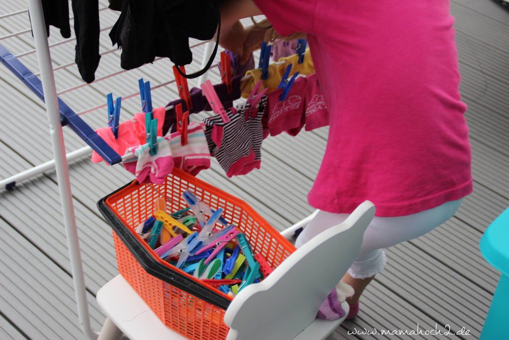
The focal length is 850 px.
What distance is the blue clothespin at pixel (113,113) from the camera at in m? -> It's about 1.32 m away.
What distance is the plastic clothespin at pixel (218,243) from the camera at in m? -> It's about 1.40 m away.
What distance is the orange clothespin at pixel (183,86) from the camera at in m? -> It's about 1.37 m away.
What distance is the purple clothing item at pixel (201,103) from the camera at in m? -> It's about 1.42 m away.
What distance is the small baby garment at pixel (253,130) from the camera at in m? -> It's about 1.50 m away.
